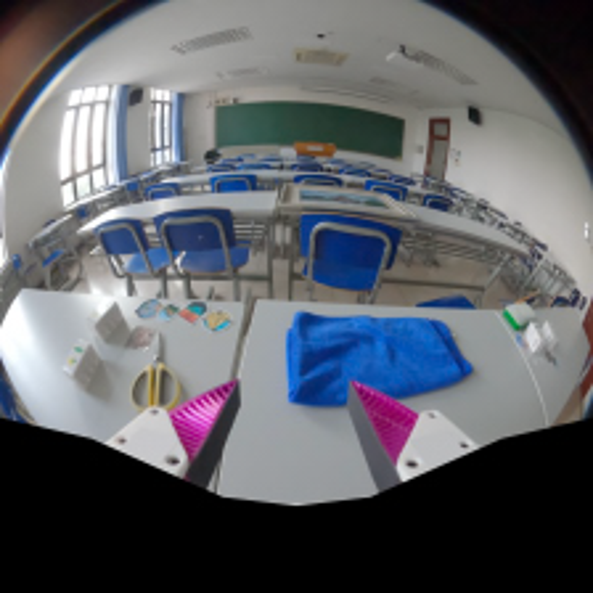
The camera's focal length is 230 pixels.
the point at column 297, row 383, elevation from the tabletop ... 2.7 cm
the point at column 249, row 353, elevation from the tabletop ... 0.0 cm
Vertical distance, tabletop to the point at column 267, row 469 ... 0.0 cm
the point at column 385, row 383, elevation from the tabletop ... 1.6 cm
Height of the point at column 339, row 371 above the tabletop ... 1.6 cm
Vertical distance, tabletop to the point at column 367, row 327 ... 1.9 cm
